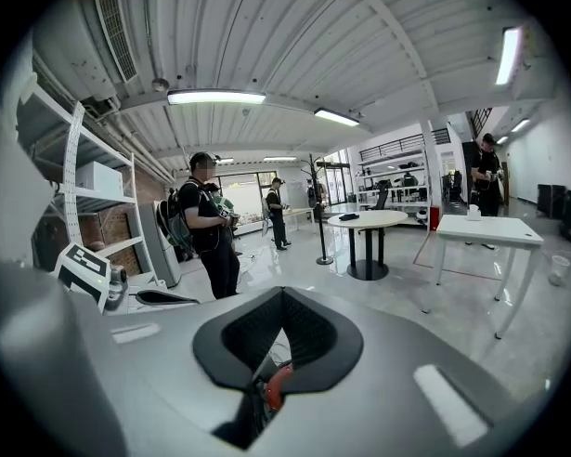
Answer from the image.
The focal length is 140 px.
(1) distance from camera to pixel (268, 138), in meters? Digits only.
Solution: 3.356
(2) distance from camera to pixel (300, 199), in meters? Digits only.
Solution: 5.722
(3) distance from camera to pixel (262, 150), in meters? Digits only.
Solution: 3.580
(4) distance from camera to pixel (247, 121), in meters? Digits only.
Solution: 2.360
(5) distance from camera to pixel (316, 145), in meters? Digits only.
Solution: 4.243
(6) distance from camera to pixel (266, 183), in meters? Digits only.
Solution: 5.202
